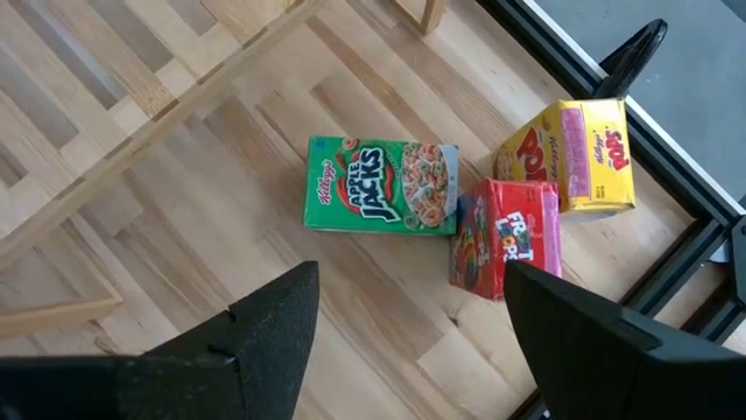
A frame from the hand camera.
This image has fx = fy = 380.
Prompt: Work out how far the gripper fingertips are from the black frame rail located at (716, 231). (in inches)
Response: 14.3

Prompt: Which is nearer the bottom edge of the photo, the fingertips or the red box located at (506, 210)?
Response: The fingertips

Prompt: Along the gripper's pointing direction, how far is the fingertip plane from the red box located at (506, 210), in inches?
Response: 4.3

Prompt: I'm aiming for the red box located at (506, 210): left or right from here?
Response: right

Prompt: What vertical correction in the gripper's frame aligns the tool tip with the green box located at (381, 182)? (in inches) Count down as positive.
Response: 1.2

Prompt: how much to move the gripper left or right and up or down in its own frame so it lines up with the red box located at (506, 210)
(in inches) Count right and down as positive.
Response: [2.5, 0.9]

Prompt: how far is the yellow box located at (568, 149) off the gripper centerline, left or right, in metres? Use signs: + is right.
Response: 0.104

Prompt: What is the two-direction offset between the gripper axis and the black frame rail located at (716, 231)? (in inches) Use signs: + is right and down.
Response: [11.3, 3.1]

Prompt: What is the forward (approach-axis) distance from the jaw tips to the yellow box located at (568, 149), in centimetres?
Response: 13.1

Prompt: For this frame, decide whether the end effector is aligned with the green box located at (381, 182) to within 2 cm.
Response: No

